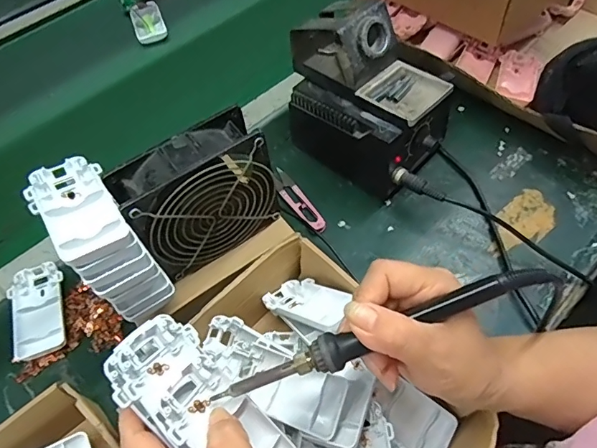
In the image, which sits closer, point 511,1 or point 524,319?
point 524,319

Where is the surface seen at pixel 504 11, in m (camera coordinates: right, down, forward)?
(0.245, -0.252, 0.537)

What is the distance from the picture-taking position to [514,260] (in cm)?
46.4

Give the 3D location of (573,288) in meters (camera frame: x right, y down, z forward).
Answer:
(0.270, 0.063, 0.443)

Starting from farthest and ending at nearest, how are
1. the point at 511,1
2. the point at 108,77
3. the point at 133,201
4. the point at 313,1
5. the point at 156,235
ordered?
the point at 313,1
the point at 108,77
the point at 511,1
the point at 156,235
the point at 133,201

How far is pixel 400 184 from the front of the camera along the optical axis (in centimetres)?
48.4

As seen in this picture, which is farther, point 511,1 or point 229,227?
point 511,1

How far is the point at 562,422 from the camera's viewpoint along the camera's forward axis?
0.319m

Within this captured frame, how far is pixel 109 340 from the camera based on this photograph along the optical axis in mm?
432

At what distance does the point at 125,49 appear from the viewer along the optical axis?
683mm

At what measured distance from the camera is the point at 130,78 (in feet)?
2.182

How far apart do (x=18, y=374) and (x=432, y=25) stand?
65.2cm

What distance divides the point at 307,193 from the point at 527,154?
0.264 meters

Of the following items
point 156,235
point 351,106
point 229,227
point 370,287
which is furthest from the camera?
point 351,106

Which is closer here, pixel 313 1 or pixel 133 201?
pixel 133 201

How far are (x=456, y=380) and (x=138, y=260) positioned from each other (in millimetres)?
228

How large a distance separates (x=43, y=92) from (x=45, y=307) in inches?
13.65

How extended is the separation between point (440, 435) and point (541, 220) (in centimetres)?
25.7

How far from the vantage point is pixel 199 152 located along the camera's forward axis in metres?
0.333

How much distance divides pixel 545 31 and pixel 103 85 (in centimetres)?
64.4

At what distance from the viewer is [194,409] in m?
0.276

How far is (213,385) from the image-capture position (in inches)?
11.14

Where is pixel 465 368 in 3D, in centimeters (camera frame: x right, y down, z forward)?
(9.8, 8.5, 26.6)
